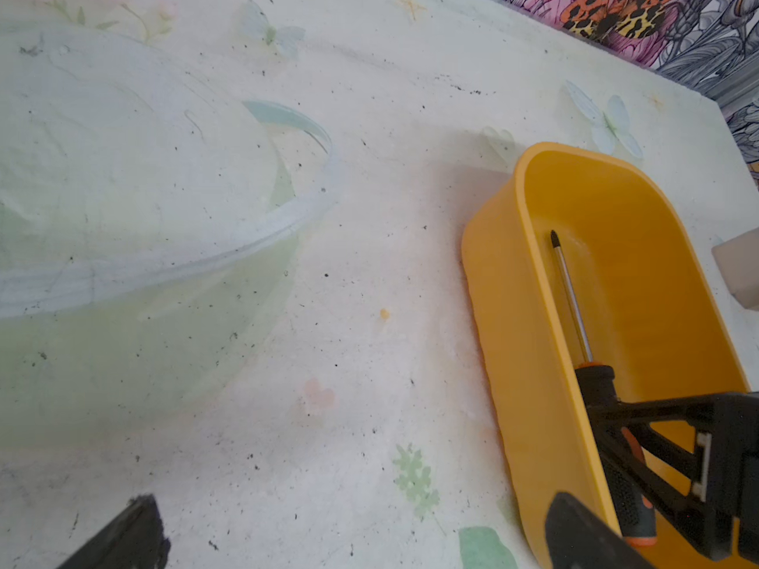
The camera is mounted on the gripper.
alignment offset from the gripper axis to the glossy yellow bin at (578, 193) - 165 mm to the right and 23 mm up
the screwdriver axial distance ahead of gripper - 152 mm
the screwdriver side relative to gripper (left/right) - Right
forward reach from the gripper tips to the glossy yellow bin - 228 mm
